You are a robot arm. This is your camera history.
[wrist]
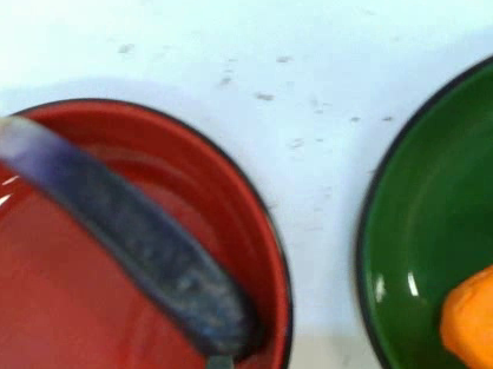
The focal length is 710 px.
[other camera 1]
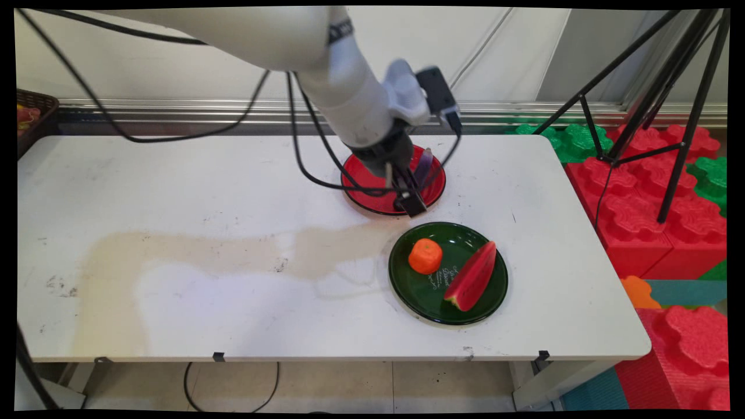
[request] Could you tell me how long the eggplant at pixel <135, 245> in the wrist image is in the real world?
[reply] That's around 18.2 cm.
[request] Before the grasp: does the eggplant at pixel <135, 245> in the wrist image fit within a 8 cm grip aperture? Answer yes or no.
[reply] yes
